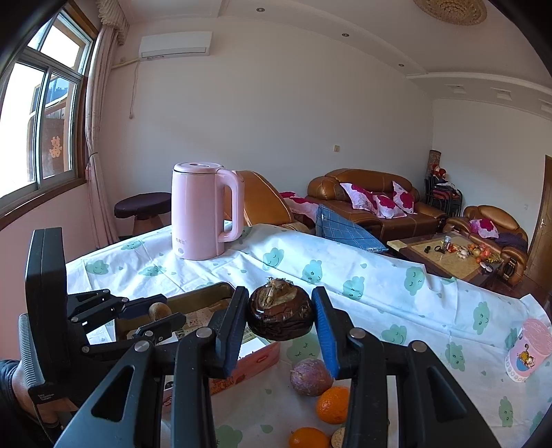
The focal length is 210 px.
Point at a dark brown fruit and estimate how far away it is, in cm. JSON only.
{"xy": [278, 312], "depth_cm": 10.2}
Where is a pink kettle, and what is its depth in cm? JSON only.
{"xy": [200, 237], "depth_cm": 46.3}
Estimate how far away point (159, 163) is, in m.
1.910
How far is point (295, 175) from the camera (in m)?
2.533
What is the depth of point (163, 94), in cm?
163.1
